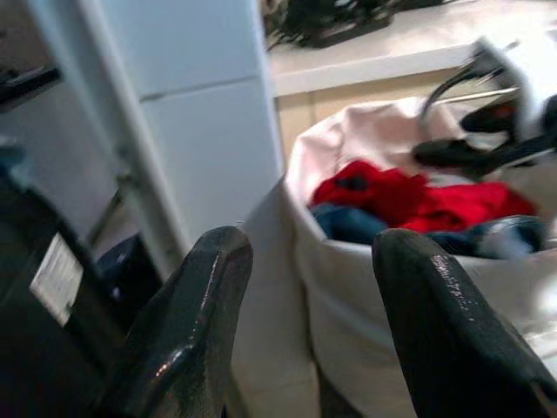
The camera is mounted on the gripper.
Quick one: depth of the surface at (197, 382)?
Answer:
Approximately 6.0 cm.
The surface at (353, 64) farther than the surface at (470, 305) by?
Answer:
Approximately 48.7 cm.
How far off is the surface at (305, 73) from whoever took this picture?
Answer:
Approximately 55.4 cm.
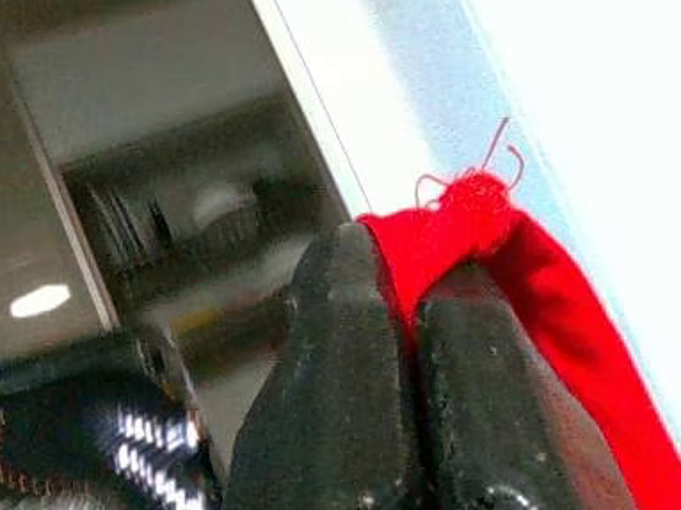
Quick one: depth of the surface at (210, 471)?
Answer:
Approximately 92.2 cm.
The surface at (34, 377) farther than the surface at (560, 304) by?
Answer:
Approximately 81.2 cm.
How far off is the surface at (146, 372) from whoever took this picture?
Answer:
Approximately 95.7 cm.
